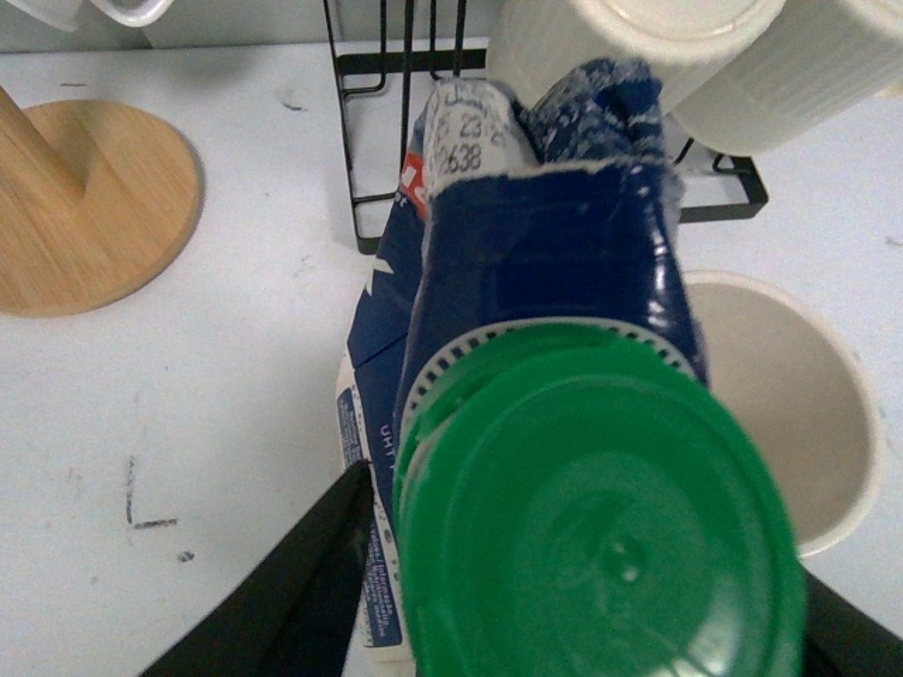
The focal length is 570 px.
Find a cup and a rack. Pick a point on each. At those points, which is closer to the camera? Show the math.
Cup: at (785, 373), depth ≈ 20.5 cm
Rack: at (392, 59), depth ≈ 33.3 cm
Compare the depths: 20.5 < 33.3
Answer: cup
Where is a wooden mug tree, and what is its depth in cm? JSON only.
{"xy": [99, 177], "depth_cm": 27.6}
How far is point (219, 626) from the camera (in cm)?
6.3
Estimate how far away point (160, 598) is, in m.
0.21
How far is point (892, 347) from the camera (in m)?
0.29
